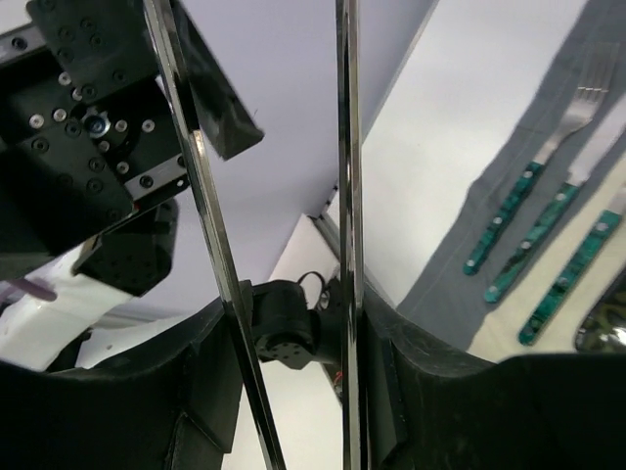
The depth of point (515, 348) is 0.30 metres.
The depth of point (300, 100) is 0.61 metres.
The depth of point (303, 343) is 0.40 metres.
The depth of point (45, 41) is 0.16 metres.
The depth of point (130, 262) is 0.30 metres.
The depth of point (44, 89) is 0.18 metres.
